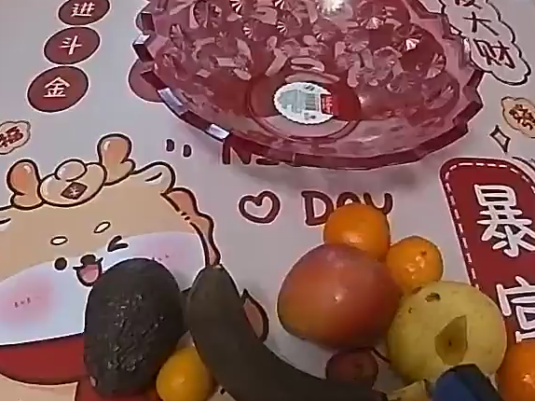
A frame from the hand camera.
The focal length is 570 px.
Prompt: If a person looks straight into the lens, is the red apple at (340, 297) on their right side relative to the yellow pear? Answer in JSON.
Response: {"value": "yes"}

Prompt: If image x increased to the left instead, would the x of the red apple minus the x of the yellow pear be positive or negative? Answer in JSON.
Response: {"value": "positive"}

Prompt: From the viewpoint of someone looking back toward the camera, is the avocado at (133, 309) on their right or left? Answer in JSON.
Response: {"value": "right"}

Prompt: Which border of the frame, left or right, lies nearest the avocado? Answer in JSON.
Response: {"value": "left"}

